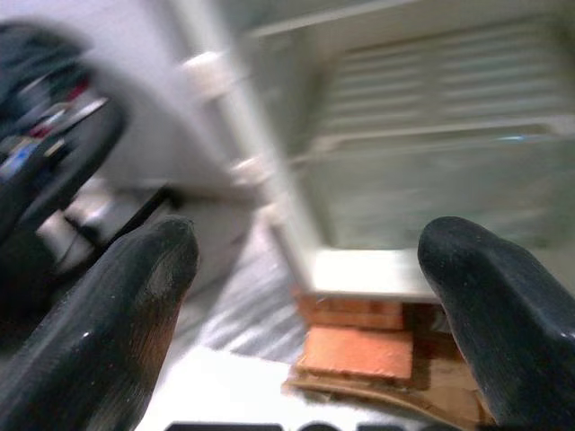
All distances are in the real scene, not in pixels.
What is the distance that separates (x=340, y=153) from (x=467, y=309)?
0.443 m

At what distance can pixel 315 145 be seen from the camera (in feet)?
1.697

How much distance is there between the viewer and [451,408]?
668 mm

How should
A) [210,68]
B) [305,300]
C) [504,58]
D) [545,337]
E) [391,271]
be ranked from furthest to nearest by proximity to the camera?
[305,300]
[391,271]
[504,58]
[210,68]
[545,337]

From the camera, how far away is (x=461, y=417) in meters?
0.645

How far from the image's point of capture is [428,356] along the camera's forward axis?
743mm

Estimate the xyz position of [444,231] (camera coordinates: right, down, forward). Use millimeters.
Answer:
(38, 4, 90)

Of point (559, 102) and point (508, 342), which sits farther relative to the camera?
point (559, 102)

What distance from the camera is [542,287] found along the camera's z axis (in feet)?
0.208

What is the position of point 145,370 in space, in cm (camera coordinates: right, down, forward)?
(-2.9, 3.1, 7.3)

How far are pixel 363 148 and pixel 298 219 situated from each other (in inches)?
5.73

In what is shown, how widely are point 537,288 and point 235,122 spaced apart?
0.371m

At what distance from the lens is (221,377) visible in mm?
845

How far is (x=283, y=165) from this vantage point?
502mm

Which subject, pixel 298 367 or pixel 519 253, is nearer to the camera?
pixel 519 253

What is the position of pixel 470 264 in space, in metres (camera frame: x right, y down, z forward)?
(0.039, 0.010, 0.077)

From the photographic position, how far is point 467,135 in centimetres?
44.6

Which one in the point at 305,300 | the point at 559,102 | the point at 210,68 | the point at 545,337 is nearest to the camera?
the point at 545,337

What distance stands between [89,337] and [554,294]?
7.7cm

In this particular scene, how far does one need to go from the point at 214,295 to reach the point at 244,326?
0.144m

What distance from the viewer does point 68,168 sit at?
776mm

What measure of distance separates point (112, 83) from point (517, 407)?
1.145 m

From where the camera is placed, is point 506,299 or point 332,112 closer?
point 506,299
